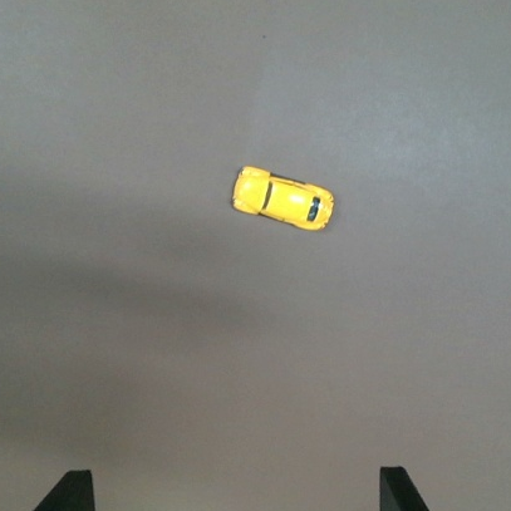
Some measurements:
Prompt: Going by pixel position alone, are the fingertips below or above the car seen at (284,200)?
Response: below

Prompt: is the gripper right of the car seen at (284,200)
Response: no

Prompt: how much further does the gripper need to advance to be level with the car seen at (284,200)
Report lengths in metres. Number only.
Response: 0.347

